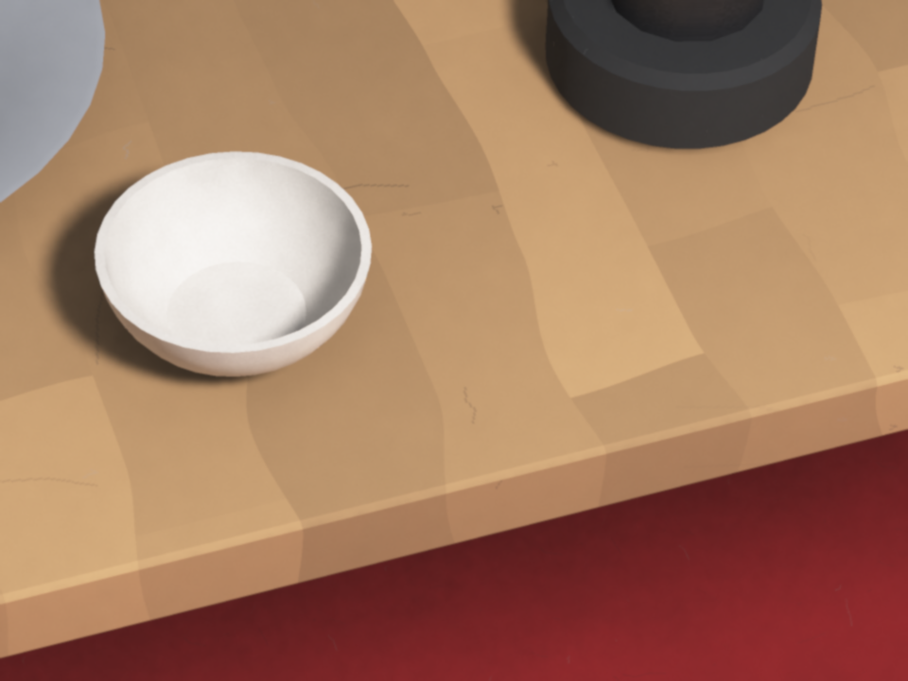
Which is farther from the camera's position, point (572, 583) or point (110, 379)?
point (572, 583)

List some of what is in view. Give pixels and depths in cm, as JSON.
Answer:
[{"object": "bowl", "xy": [233, 261], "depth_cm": 99.6}]

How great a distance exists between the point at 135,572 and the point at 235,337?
9.3 cm

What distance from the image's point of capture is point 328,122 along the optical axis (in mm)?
1045

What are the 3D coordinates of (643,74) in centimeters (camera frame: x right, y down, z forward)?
(6.3, -8.8, 101.6)

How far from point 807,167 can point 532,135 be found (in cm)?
9.4

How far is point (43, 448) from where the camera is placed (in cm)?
94.7

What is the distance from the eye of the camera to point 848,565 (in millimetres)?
1742

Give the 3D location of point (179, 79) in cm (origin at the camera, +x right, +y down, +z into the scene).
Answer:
(-9.5, -9.0, 105.8)

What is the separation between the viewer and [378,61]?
3.497ft

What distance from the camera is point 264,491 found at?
93.8 cm

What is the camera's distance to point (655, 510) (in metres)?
1.766

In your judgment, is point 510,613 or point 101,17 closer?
point 101,17

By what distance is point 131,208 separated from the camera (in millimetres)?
975

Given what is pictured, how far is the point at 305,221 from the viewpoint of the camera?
0.989m

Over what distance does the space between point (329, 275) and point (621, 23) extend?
0.138 m

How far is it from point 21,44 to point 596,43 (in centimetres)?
19.9

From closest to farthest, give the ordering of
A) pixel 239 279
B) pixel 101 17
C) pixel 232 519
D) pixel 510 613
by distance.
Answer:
pixel 232 519 < pixel 239 279 < pixel 101 17 < pixel 510 613
